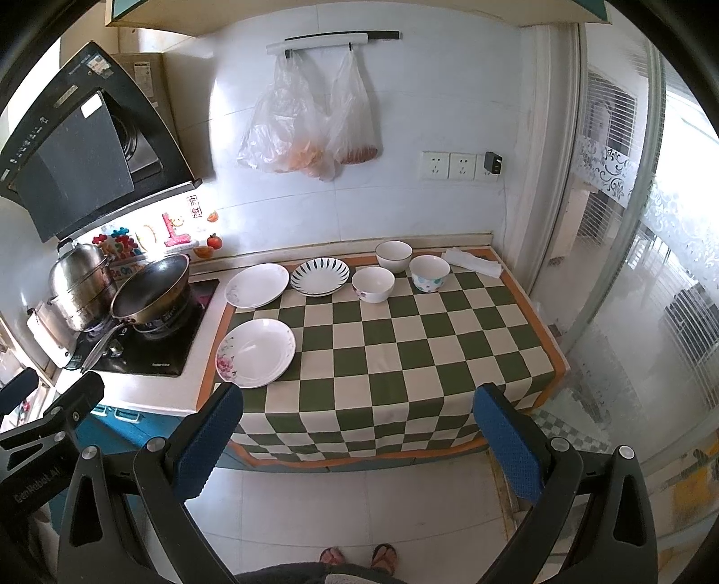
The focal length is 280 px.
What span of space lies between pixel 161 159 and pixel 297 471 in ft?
4.266

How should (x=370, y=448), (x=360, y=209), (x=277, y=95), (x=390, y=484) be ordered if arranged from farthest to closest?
(x=390, y=484) → (x=360, y=209) → (x=370, y=448) → (x=277, y=95)

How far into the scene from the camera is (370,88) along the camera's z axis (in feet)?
1.892

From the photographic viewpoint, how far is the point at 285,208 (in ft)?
2.683

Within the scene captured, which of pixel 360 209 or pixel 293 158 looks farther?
pixel 360 209

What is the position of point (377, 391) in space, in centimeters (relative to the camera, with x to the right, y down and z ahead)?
(4.0, 18.1, 56.3)

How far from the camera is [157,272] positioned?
2.512 feet

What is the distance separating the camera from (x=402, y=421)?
1.884ft

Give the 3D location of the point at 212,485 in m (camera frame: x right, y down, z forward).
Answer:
(-0.720, 0.893, 1.015)

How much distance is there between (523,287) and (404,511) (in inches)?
40.73

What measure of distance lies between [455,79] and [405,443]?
1023 millimetres

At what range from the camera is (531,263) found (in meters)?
0.809

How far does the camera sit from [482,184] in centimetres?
78.6

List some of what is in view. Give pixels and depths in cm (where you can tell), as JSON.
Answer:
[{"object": "glass door", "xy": [652, 270]}, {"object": "plain white plate", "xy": [257, 285], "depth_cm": 84.9}, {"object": "folded white cloth", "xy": [472, 263], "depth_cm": 84.1}, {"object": "flowered white plate", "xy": [255, 353], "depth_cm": 65.5}, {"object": "green-and-cream checked cloth", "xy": [405, 342], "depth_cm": 65.5}, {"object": "flowered bowl", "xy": [373, 284], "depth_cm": 78.6}]

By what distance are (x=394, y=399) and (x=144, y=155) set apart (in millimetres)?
924

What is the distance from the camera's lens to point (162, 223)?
2.577 feet

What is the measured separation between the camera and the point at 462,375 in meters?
0.573

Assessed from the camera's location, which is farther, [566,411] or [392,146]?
[566,411]
